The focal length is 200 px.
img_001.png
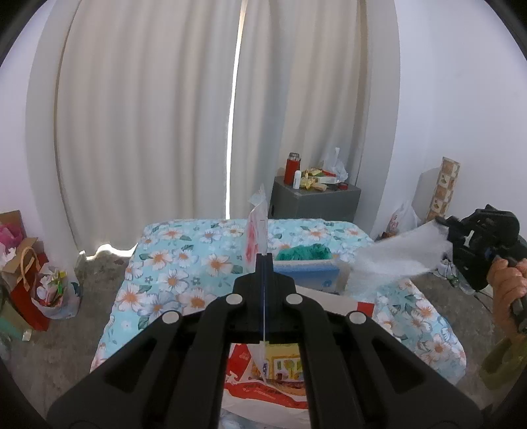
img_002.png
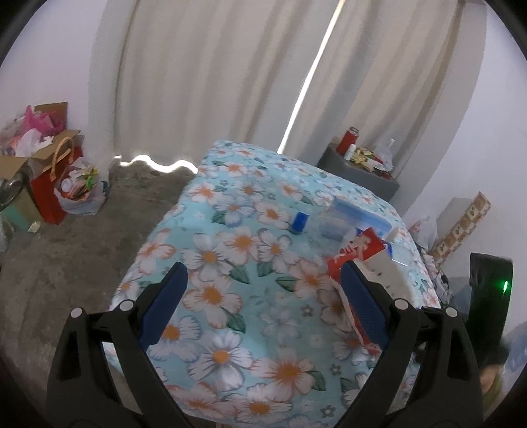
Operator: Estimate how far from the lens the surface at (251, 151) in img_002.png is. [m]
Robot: 0.53m
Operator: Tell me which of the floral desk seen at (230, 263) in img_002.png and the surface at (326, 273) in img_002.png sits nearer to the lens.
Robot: the floral desk seen at (230, 263) in img_002.png
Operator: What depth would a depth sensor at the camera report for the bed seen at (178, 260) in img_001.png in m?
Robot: 0.37m
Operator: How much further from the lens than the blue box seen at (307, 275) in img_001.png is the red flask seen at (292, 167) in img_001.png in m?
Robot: 0.87m
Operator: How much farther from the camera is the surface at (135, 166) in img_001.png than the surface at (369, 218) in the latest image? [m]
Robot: 0.59m
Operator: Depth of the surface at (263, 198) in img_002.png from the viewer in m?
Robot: 0.38m
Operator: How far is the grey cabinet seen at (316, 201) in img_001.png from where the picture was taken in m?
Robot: 1.10m
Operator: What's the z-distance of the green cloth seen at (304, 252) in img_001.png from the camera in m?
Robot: 0.37m
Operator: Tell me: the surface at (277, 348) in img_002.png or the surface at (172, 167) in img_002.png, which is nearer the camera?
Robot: the surface at (277, 348) in img_002.png
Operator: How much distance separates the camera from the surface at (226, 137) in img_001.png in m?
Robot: 1.01m
